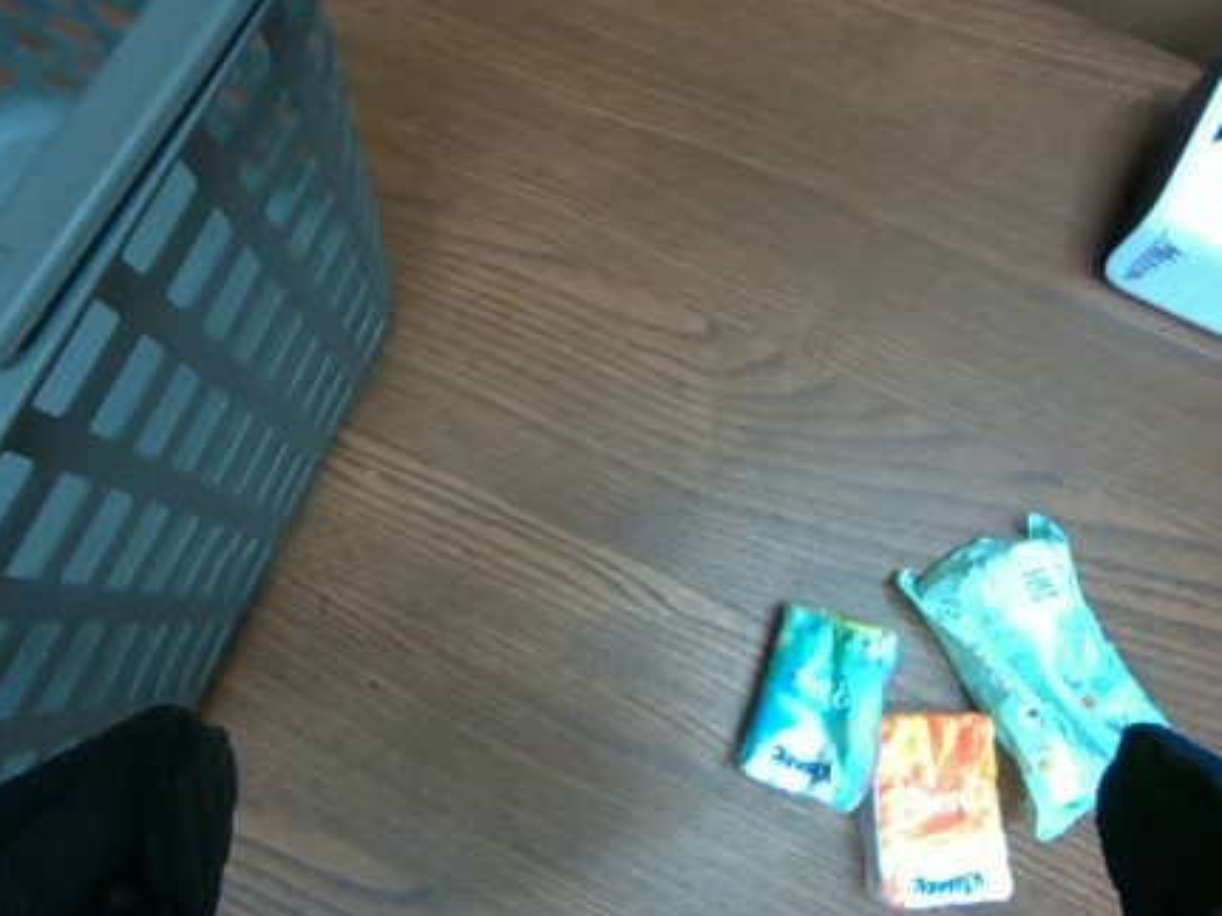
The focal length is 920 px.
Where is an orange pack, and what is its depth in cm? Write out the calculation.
Pixel: (942, 843)
Edges: (874, 813), (998, 807)
Size in pixels = sqrt((998 - 874)**2 + (813 - 807)**2) = 124 px
Actual size ~ 5.1 cm
Depth = focal length * actual size / size in pixels = 920 * 5.1 / 124 = 37.8 cm
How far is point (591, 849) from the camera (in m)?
0.40
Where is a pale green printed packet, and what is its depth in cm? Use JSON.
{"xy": [999, 596], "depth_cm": 40.5}
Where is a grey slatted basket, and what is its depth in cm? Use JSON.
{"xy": [72, 279], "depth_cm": 16.2}
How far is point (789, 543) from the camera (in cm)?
43.0
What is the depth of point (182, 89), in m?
0.17
